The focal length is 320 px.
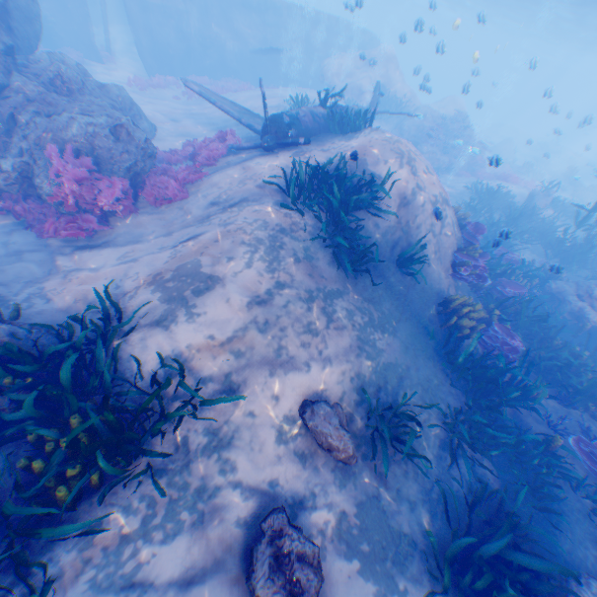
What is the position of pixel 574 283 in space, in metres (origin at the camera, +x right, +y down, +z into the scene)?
(10.65, -0.58, 12.08)

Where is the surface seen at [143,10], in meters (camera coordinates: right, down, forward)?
(-10.37, -19.31, 20.82)

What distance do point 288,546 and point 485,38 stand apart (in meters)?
95.9

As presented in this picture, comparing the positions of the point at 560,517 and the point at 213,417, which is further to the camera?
the point at 560,517

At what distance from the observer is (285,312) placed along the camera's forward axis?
6017mm

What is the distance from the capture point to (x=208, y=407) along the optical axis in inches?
202

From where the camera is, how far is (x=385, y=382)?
668 cm

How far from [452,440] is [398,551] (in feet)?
8.26

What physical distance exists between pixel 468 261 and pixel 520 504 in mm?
5829

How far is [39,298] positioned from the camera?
6.61 m

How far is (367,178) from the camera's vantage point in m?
8.64

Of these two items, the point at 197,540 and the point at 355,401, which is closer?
the point at 197,540

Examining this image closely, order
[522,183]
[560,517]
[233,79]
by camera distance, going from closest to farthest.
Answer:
[560,517] → [522,183] → [233,79]

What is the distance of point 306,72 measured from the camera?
93.7ft

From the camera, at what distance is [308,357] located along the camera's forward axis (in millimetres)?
5883

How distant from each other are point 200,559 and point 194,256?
4996mm

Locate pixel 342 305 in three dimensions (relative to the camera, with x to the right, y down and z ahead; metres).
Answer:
(0.98, 0.15, 6.97)

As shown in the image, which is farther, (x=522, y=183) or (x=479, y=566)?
(x=522, y=183)

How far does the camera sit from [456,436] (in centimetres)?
643

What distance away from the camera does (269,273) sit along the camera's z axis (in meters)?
6.44

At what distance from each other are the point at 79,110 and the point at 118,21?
86.1 ft

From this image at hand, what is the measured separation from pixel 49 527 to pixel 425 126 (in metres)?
27.7

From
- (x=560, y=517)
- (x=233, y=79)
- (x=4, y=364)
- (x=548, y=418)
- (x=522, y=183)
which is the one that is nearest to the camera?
(x=4, y=364)
